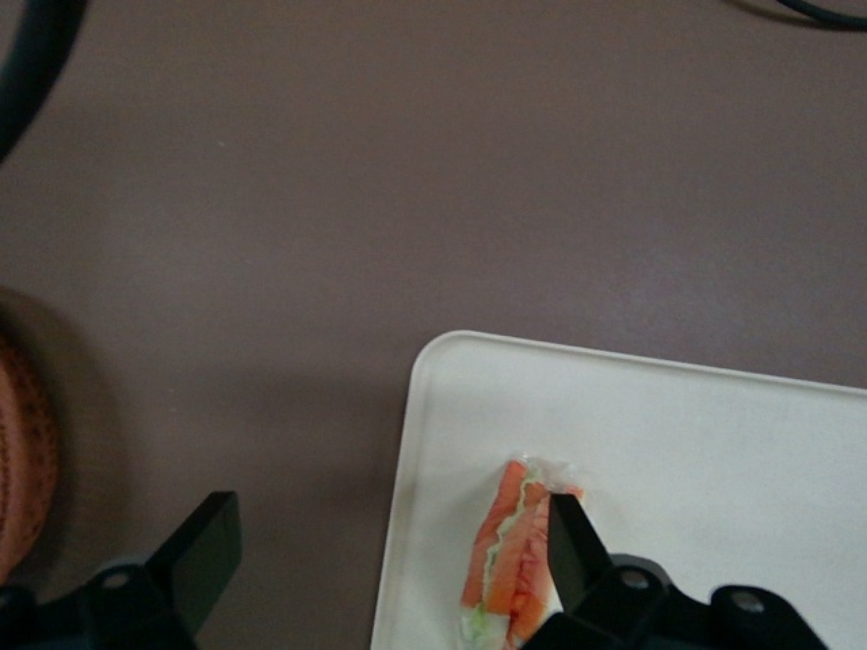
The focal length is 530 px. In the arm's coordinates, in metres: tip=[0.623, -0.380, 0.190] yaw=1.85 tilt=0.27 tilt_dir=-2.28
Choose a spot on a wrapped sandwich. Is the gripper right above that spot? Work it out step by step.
Wrapped sandwich: at (505, 554)
Spot straight below the gripper: (460, 427)
Error right in the image ≈ 0.030 m
Error up in the image ≈ -0.059 m
Image right, in the arm's axes = (cos(yaw), sin(yaw)) = (cos(1.85), sin(1.85)) = (-0.276, 0.961)
Image up, in the arm's axes = (-sin(yaw), cos(yaw)) = (-0.961, -0.276)
Move = error right × image right + error up × image up = 0.030 × (-0.276, 0.961) + (-0.059) × (-0.961, -0.276) = (0.048, 0.045) m
Target = tip + move = (0.623, -0.380) + (0.048, 0.045) = (0.671, -0.335) m
Distance to move = √(0.048² + 0.045²) = 0.066 m
Lined up (within 0.02 m)? 0.066 ≥ 0.02, so no
